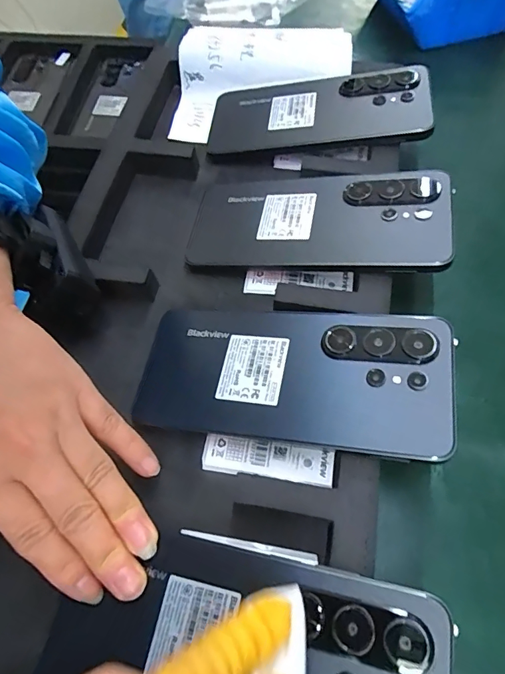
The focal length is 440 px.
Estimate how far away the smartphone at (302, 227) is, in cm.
29.0
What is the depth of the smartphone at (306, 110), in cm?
34.1
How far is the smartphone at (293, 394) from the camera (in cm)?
23.8
